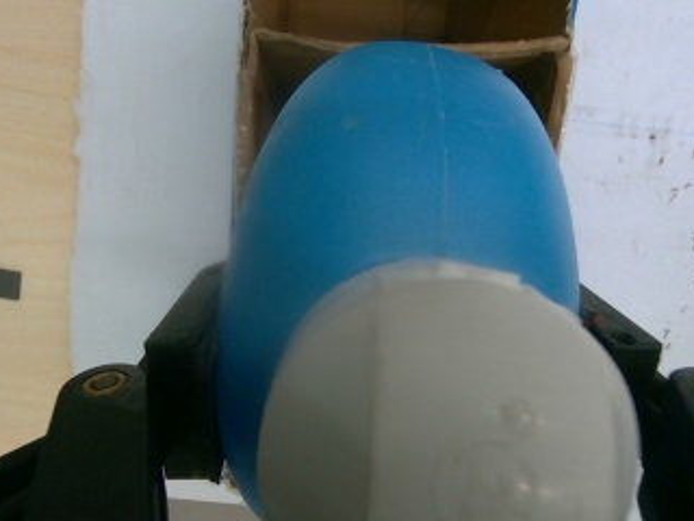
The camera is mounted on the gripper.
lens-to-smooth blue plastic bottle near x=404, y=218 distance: 6 cm
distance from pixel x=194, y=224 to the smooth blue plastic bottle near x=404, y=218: 27 cm
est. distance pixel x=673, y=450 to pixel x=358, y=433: 5 cm
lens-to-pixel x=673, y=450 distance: 6 cm
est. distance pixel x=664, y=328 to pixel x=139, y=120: 39 cm
